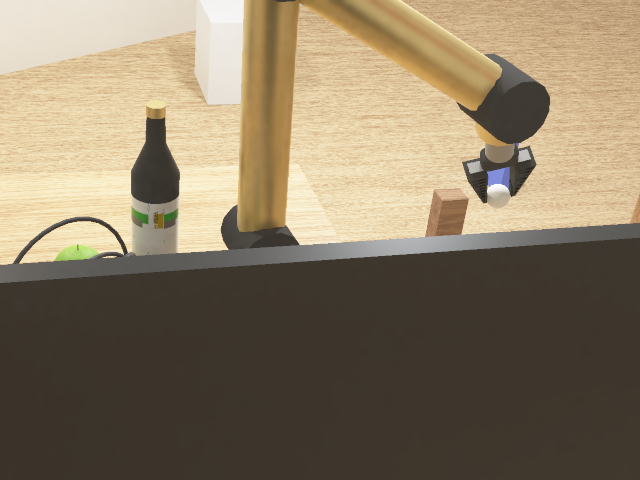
How far is the ball seen at (498, 196) from the bottle seen at (155, 190)?
A: 1.03 metres B: 0.58 metres
B
distance camera pixel (81, 251)
A: 2.87 metres B: 5.74 metres C: 0.72 metres D: 1.43 metres
D
How far does pixel (416, 57) sit from pixel (236, 227)?
A: 0.18 metres B: 0.27 metres C: 0.13 metres D: 0.38 metres
D
